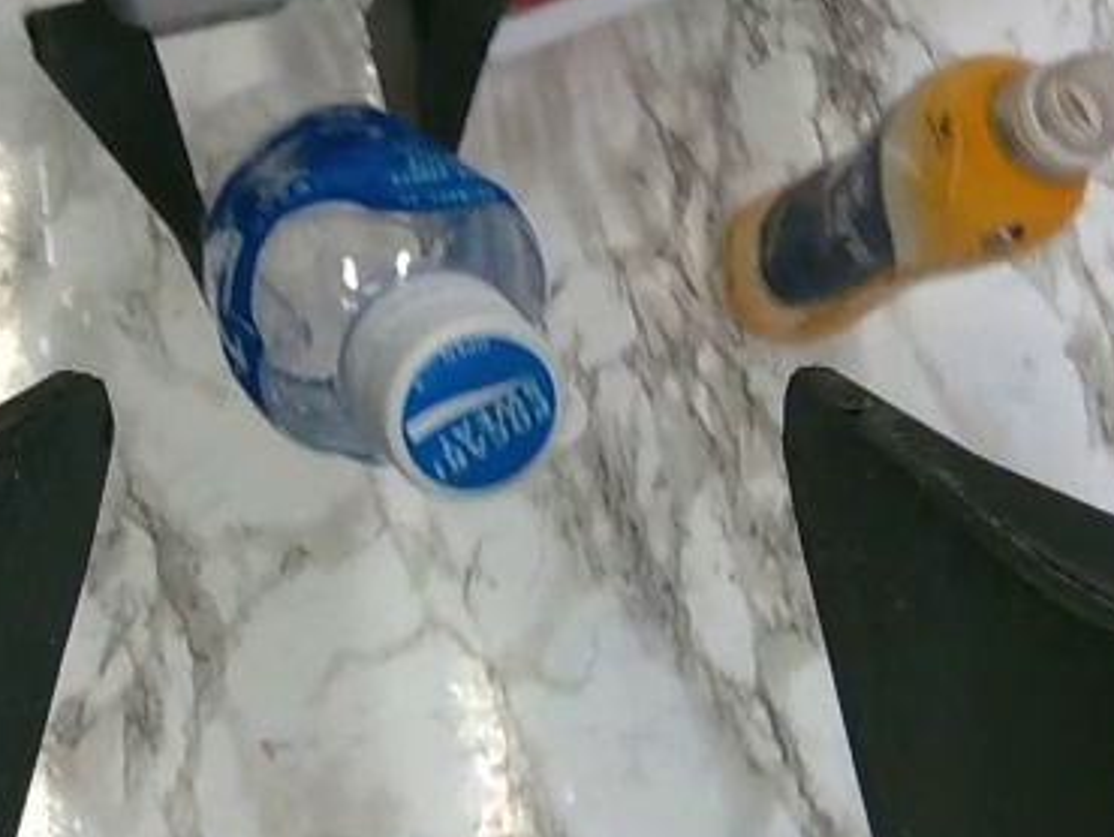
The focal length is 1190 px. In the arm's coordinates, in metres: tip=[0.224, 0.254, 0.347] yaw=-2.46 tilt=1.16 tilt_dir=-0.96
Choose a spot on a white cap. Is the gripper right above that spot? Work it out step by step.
White cap: pixel (453, 374)
Going straight down, the gripper lands at: (421, 427)
Offset right in the picture ≈ 0.003 m
Offset up in the picture ≈ 0.007 m
Picture right, in the arm's axes = (cos(yaw), sin(yaw)) = (cos(-2.46), sin(-2.46)) = (-0.777, -0.630)
Picture up, in the arm's axes = (-sin(yaw), cos(yaw)) = (0.630, -0.777)
Move = offset right × picture right + offset up × picture up = 0.003 × (-0.777, -0.630) + 0.007 × (0.630, -0.777) = (0.002, -0.007) m
Target = tip + move = (0.224, 0.254) + (0.002, -0.007) = (0.226, 0.247) m
Length of the move = √(0.002² + (-0.007)²) = 0.007 m
Lined up (within 0.02 m)? 0.007 < 0.02, so yes
